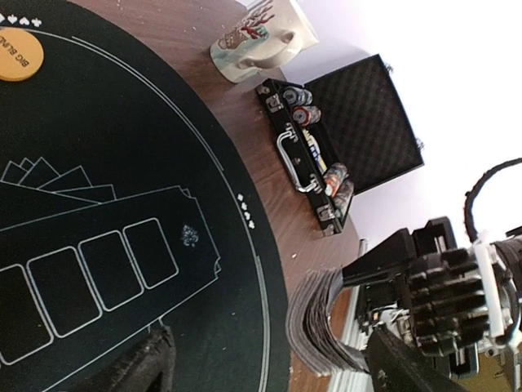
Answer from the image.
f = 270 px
[request] whats the distance to the mug from the gripper fingers
[reply] My estimate: 342 millimeters.
